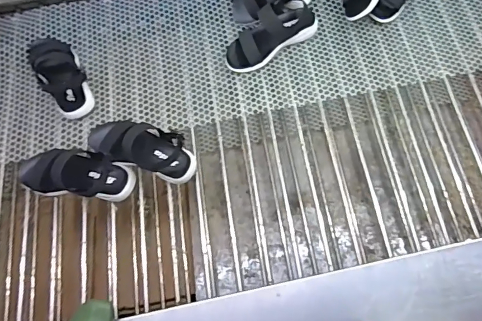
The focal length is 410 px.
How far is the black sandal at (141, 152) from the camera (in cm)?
82.7
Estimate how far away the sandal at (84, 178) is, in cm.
79.8
